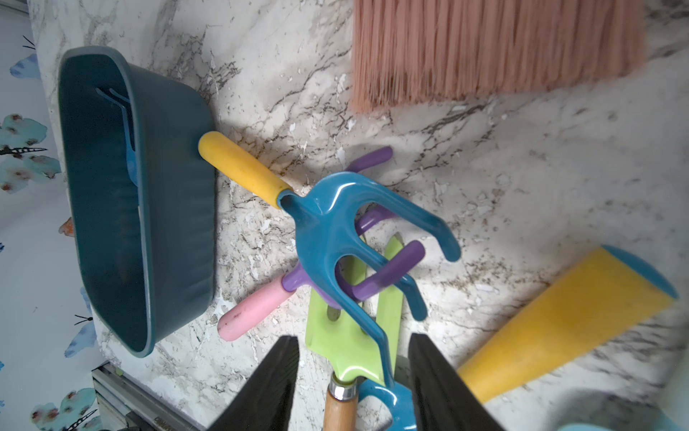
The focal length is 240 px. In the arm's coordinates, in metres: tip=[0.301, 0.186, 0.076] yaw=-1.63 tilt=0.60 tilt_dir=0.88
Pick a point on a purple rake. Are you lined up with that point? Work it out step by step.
Purple rake: pixel (387, 271)
Going straight down, the gripper lands at: (396, 290)
Error right in the image ≈ 0.007 m, after correcting for the viewing angle (in raw pixels, the point is left of the landing spot)
Error up in the image ≈ 0.024 m
Image right, in the arm's axes = (cos(yaw), sin(yaw)) = (cos(-1.63), sin(-1.63)) = (-0.059, -0.998)
Image up, in the arm's axes = (-sin(yaw), cos(yaw)) = (0.998, -0.059)
Move = error right * image right + error up * image up = 0.007 * (-0.059, -0.998) + 0.024 * (0.998, -0.059) = (0.024, -0.008) m
New position = tip + move = (0.301, 0.186) + (0.024, -0.008) = (0.325, 0.178) m
Length of the move = sqrt(0.024^2 + (-0.008)^2) = 0.025 m
Lined up (within 0.02 m)? 0.025 >= 0.02, so no
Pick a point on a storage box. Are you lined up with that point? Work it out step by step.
Storage box: pixel (179, 209)
Going straight down, the gripper lands at: (396, 290)
Error right in the image ≈ -0.176 m
Error up in the image ≈ 0.041 m
Image right, in the arm's axes = (cos(yaw), sin(yaw)) = (cos(-1.63), sin(-1.63)) = (-0.059, -0.998)
Image up, in the arm's axes = (-sin(yaw), cos(yaw)) = (0.998, -0.059)
Move = error right * image right + error up * image up = -0.176 * (-0.059, -0.998) + 0.041 * (0.998, -0.059) = (0.051, 0.173) m
New position = tip + move = (0.301, 0.186) + (0.051, 0.173) = (0.352, 0.359) m
Length of the move = sqrt(0.051^2 + 0.173^2) = 0.180 m
Lined up (within 0.02 m)? 0.180 >= 0.02, so no
